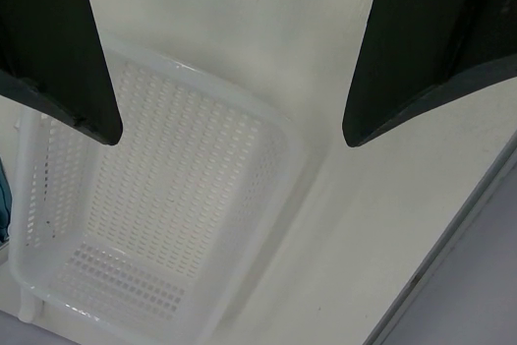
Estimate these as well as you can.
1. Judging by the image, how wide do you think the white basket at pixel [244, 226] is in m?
0.251 meters
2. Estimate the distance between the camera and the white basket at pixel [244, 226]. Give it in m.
0.405 meters
